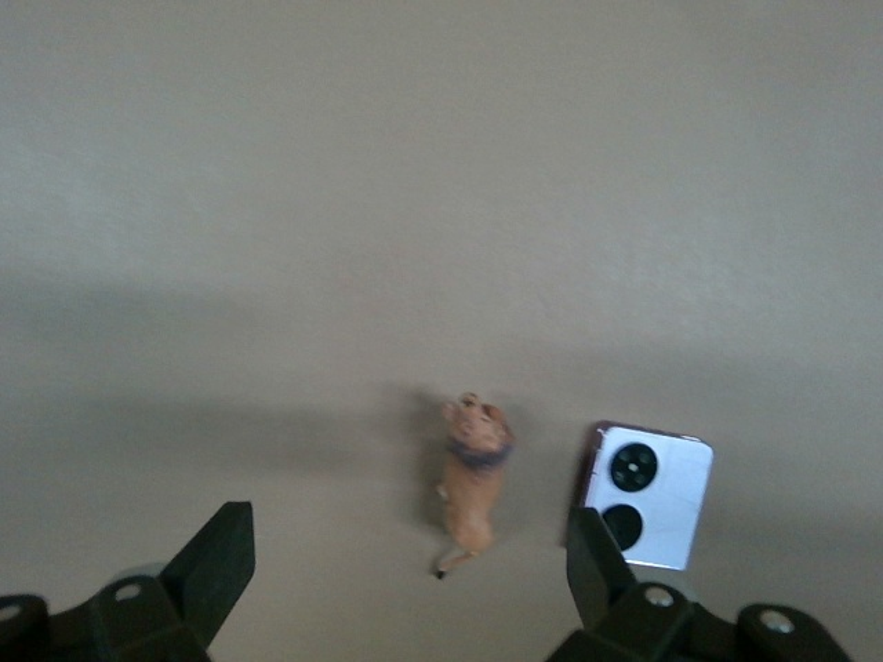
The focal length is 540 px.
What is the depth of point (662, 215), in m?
0.328
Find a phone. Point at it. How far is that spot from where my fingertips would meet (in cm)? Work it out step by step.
Where the fingertips would meet: at (412, 539), depth ≈ 16.4 cm
Phone: at (645, 479), depth ≈ 32.7 cm
Ahead = object depth - fingertip depth = 32.7 - 16.4 = 16.3 cm
Right of the fingertips ≈ 13.3 cm
Down from the fingertips ≈ 2.5 cm
Distance = sqrt(ahead^2 + right^2 + down^2) = sqrt(16.3^2 + 13.3^2 + 2.5^2) = 21.2 cm
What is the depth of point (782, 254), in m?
0.337
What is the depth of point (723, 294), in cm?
33.6
